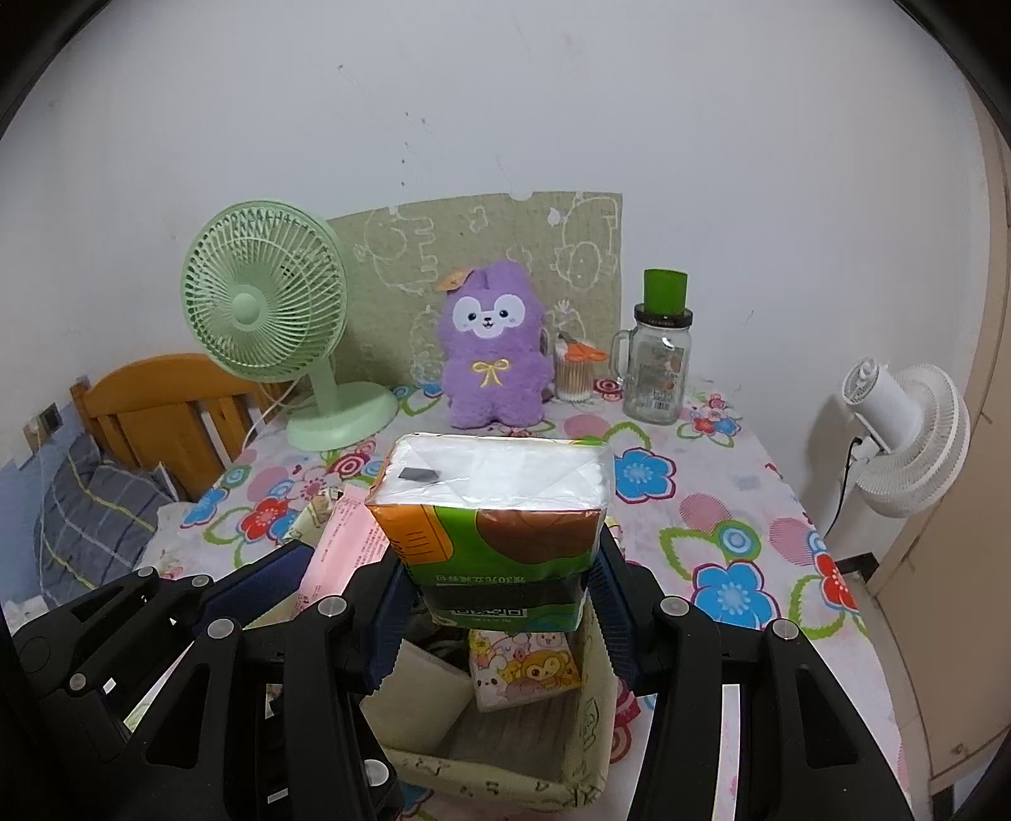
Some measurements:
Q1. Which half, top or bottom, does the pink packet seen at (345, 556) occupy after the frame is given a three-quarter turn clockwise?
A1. Bottom.

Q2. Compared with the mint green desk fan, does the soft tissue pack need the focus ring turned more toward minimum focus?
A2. Yes.

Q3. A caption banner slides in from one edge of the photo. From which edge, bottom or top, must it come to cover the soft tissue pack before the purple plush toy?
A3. Bottom.

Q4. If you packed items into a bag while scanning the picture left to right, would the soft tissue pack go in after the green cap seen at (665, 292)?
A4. No.

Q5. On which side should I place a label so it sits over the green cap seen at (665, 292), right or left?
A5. Right.

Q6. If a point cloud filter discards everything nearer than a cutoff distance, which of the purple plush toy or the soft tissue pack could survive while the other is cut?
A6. The purple plush toy.

